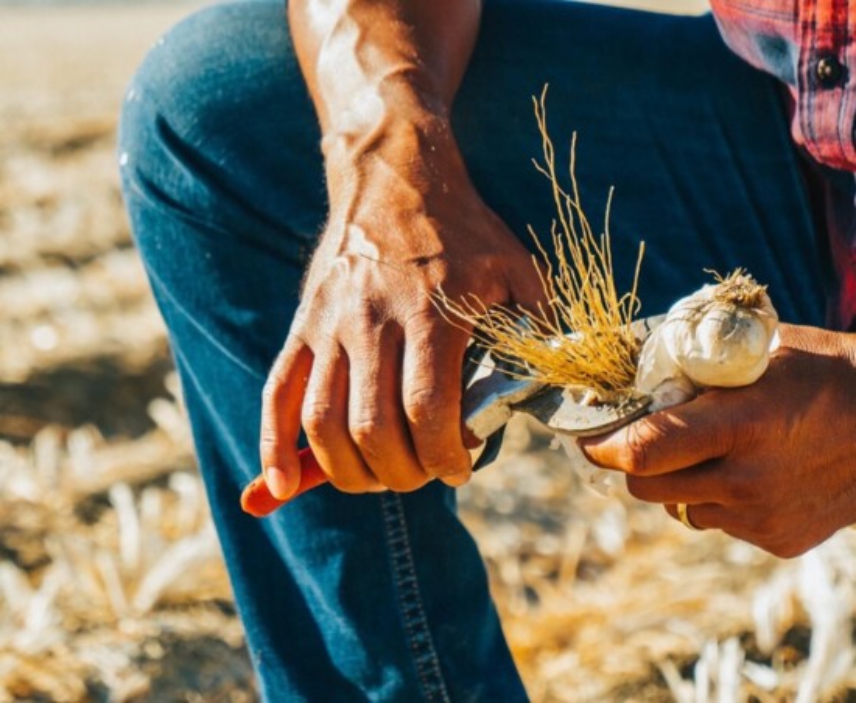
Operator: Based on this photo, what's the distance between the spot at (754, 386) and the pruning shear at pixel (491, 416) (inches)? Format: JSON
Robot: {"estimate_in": 4.9}
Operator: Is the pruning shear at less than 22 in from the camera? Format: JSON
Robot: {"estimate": false}
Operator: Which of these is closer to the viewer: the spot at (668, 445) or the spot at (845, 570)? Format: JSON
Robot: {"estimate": "spot at (668, 445)"}
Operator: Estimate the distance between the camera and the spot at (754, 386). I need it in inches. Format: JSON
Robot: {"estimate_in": 34.4}
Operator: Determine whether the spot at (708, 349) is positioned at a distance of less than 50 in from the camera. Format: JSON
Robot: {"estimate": true}
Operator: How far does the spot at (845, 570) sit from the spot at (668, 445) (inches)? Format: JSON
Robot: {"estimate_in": 18.8}
